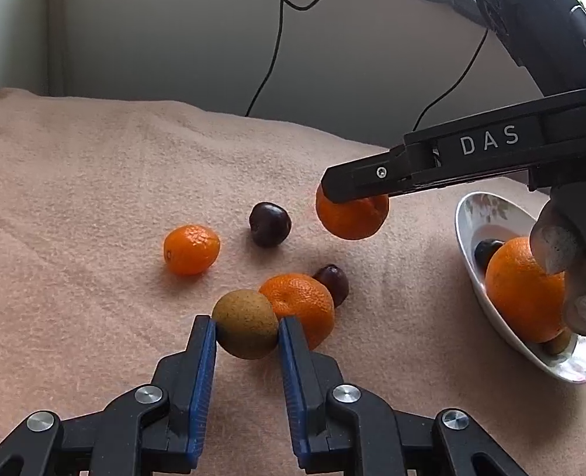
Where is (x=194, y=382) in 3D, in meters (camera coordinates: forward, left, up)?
(0.081, 0.023, -0.036)

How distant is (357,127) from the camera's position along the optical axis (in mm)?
471

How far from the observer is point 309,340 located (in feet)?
0.485

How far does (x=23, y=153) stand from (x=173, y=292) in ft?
0.480

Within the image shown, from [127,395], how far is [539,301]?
0.216m

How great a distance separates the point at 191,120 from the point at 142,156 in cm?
6.1

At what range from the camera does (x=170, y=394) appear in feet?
0.255

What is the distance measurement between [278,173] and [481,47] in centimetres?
39.3

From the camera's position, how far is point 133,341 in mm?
138

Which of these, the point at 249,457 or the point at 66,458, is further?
the point at 249,457

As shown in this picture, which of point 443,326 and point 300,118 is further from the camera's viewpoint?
point 300,118

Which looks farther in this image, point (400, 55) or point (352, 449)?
point (400, 55)

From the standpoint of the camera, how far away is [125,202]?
0.187 m

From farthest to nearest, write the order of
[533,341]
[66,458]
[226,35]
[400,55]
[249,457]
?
[400,55]
[226,35]
[533,341]
[249,457]
[66,458]

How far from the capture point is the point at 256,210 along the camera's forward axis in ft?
0.648

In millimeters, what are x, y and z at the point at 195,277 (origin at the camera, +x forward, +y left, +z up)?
(173, 48, -20)

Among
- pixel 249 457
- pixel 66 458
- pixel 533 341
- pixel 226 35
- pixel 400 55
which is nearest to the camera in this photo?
pixel 66 458

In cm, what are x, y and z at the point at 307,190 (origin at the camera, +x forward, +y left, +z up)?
(24.6, -1.0, 3.2)

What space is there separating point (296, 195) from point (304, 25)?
24.3 centimetres

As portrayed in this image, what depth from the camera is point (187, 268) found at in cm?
16.4

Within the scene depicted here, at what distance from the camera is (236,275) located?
0.601ft

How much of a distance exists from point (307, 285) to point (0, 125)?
0.803 feet

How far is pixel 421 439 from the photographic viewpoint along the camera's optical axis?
0.068m
